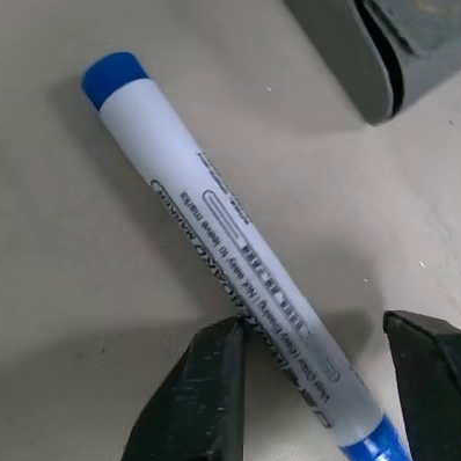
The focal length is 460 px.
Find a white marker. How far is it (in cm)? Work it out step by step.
Location: (148, 130)
Opposite edges: (239, 305), (286, 272)
Span in pixels = sqrt((286 - 239)^2 + (305 - 272)^2) = 57 px
Real span ≈ 1.3 cm
Depth = focal length * real span / span in pixels = 460 * 1.3 / 57 = 10.5 cm
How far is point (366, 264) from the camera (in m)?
0.12
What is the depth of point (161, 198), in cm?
9.9
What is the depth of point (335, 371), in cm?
10.2
